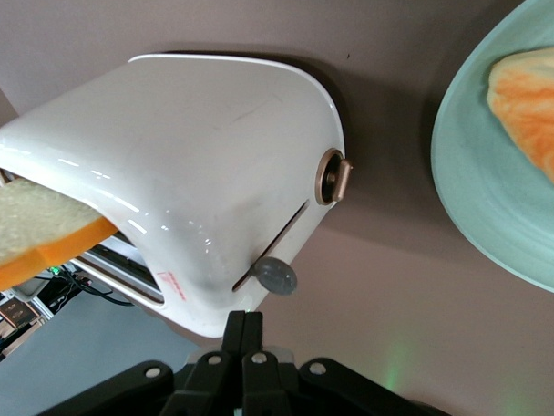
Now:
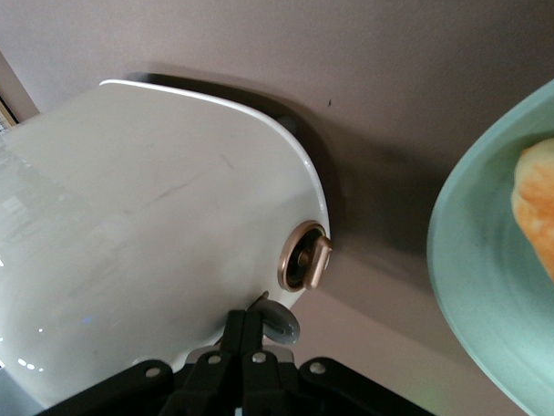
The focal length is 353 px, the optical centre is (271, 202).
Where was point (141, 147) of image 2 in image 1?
[208, 92]
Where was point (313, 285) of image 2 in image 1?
[340, 197]
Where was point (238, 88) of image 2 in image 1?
[264, 53]
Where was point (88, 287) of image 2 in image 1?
[209, 178]
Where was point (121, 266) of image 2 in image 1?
[227, 165]
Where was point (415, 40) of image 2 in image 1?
[417, 1]
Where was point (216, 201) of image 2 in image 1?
[279, 124]
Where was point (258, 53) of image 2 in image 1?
[287, 21]
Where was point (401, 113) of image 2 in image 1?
[404, 57]
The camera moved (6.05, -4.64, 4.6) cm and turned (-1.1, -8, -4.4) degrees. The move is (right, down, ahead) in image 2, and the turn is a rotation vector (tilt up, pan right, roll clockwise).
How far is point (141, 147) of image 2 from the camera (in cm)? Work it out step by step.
In image 1: (208, 92)
Lens distortion: small
With the camera's turn undone = (208, 92) rotated by (1.1, 8, 4.4) degrees = (266, 83)
Disparity in x = 266 - 141 = 125 px
Pixels from centre = 266 - 271 = -5 px
Depth = (focal length × move right - pixels from centre × move ahead) / disparity = (353 × 6.05 - (-5) × 4.6) / 125 = (2135.65 - (-23)) / 125 = 2158.65 / 125 = 17.3 cm
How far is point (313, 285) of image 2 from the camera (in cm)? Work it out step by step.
In image 1: (340, 197)
Lens distortion: small
With the camera's turn undone = (340, 197) rotated by (1.1, 8, 4.4) degrees = (393, 197)
Disparity in y = 197 - 285 = -88 px
Pixels from centre = 197 - 202 = -5 px
Depth = (focal length × move down - pixels from centre × move ahead) / disparity = (353 × (-4.64) - (-5) × 4.6) / (-88) = (-1637.92 - (-23)) / (-88) = -1614.92 / (-88) = 18.4 cm
